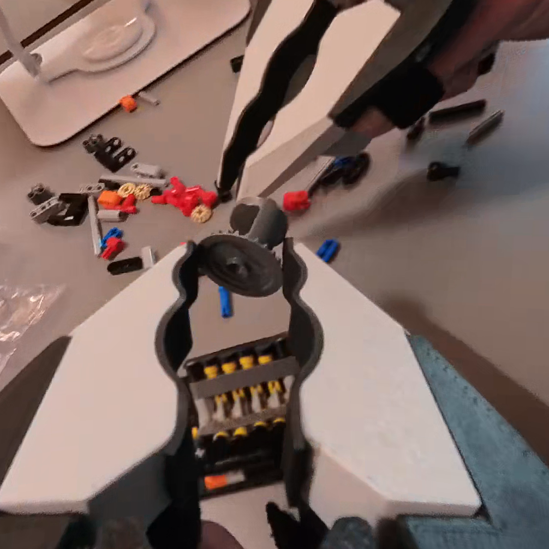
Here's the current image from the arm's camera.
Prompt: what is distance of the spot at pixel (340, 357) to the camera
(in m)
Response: 0.088 m.

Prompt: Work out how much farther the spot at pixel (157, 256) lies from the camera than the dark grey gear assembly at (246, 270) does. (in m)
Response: Roughly 0.129 m farther from the camera.

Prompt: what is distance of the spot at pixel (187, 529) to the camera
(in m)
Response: The spot at pixel (187, 529) sits about 0.172 m away.

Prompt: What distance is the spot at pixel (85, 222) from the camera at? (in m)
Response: The depth is 0.294 m.

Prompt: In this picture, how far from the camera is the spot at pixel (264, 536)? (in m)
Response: 0.175 m, roughly.

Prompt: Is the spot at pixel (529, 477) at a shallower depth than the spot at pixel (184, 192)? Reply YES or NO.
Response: YES

